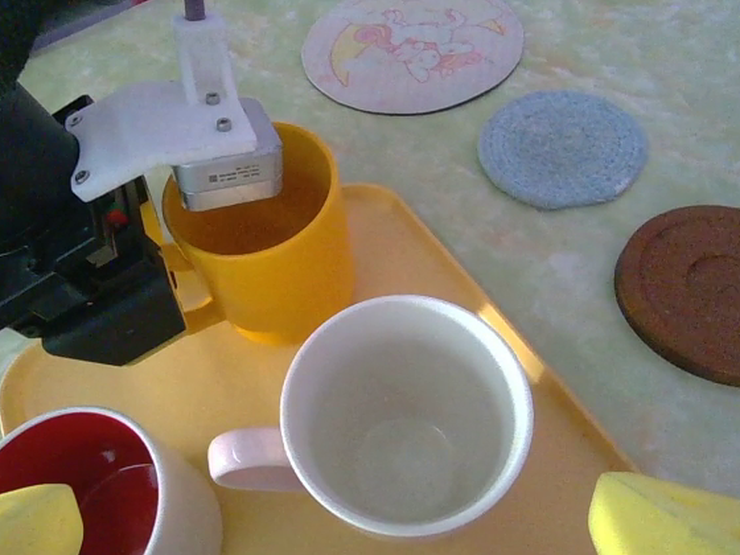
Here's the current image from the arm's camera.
So that the arms' paths don't cross, which object should the left-hand arm in the image handle, the white cup at (x=405, y=432) or the yellow cup at (x=272, y=258)? The yellow cup
After swapping the yellow cup at (x=272, y=258) with the white cup at (x=405, y=432), is the white cup at (x=405, y=432) on the right or left side of the yellow cup at (x=272, y=258), as seen by the camera? Left
Which half of a mirrored copy of this photo contains the brown coaster at (x=681, y=264), left or right? Left
